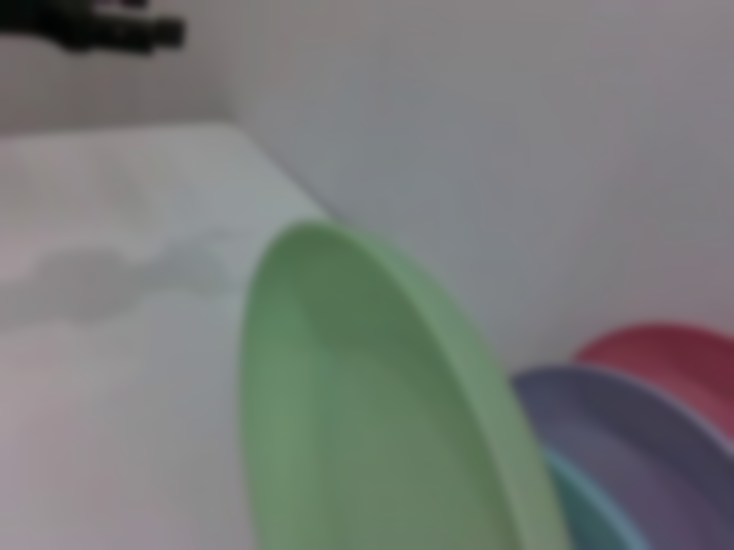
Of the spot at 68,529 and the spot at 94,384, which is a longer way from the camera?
spot at 94,384
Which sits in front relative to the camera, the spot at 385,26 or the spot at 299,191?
spot at 385,26
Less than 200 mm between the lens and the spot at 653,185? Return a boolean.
False
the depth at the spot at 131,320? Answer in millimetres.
561
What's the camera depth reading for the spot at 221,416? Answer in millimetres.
492
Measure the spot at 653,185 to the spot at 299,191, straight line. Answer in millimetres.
425
